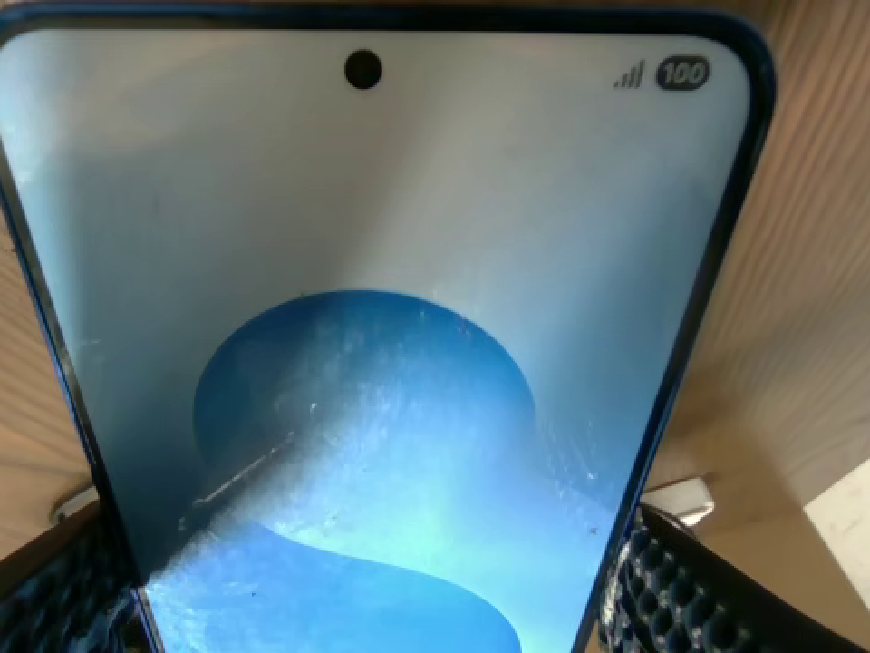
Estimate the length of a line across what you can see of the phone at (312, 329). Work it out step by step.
Actual span ≈ 7.7 cm
Edge pixels: (44, 329), (696, 329)
Span in pixels = 696 - 44 = 652 px
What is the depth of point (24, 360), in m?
0.19
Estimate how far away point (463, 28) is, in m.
0.05
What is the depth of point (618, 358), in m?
0.07
